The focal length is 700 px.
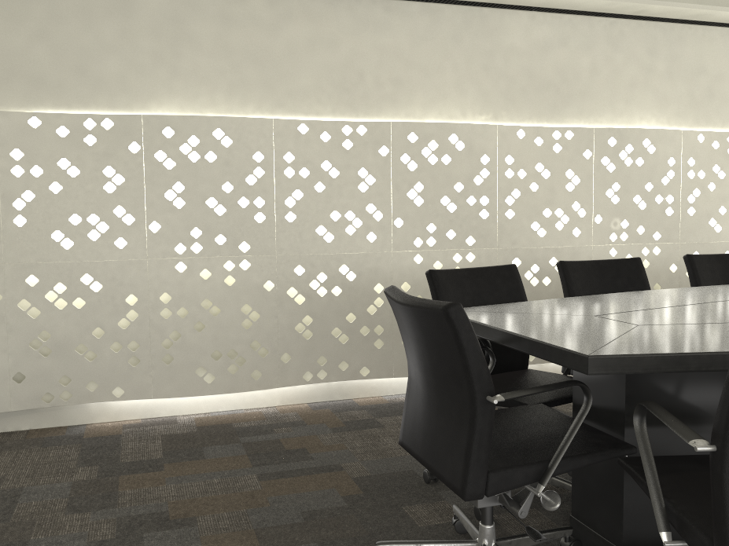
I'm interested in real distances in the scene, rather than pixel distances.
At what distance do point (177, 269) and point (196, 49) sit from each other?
1.03 metres

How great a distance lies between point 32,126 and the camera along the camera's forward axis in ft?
9.96

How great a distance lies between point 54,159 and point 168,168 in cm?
49

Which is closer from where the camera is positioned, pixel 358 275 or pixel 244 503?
pixel 244 503

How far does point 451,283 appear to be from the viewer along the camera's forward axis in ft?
7.99

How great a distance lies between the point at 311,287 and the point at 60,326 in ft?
3.77

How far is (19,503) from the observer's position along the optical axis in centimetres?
232

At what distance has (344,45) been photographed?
345 centimetres

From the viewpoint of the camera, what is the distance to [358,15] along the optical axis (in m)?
3.46

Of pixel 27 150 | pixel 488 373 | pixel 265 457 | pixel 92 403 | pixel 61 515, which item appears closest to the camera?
pixel 488 373

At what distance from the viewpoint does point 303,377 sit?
3508 mm

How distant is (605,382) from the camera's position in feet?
6.04

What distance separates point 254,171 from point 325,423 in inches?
48.9

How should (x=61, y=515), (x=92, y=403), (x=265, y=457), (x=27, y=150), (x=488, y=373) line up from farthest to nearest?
(x=92, y=403) → (x=27, y=150) → (x=265, y=457) → (x=61, y=515) → (x=488, y=373)

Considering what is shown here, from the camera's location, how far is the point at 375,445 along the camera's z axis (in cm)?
288

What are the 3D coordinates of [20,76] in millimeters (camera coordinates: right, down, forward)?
(-1498, -855, 3007)

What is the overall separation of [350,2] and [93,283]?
1.83 m

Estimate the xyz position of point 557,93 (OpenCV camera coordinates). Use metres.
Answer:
(1.06, -0.98, 3.84)

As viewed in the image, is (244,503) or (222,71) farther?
(222,71)

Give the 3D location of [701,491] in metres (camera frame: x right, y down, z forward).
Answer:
(0.68, 0.44, 1.41)

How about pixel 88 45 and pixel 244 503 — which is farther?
pixel 88 45

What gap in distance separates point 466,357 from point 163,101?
2254 mm

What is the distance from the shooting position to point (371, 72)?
350 cm
